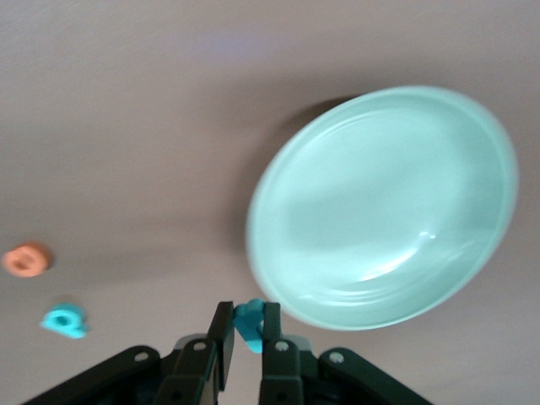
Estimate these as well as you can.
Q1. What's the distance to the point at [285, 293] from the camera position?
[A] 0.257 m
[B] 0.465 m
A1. A

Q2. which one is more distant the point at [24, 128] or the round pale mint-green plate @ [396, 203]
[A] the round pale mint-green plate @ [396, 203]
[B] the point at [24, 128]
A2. A

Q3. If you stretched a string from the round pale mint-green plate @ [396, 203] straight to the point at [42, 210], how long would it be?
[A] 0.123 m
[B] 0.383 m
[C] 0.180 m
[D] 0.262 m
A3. D

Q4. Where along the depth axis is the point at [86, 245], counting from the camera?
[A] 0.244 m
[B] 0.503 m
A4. A

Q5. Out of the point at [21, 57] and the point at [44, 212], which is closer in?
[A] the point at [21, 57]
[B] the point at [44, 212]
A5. A

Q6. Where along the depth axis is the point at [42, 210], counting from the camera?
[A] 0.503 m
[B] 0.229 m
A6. B

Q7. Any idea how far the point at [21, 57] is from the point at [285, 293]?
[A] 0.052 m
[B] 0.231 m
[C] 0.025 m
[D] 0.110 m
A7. B

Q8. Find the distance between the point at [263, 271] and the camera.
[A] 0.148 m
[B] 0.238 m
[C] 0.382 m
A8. B

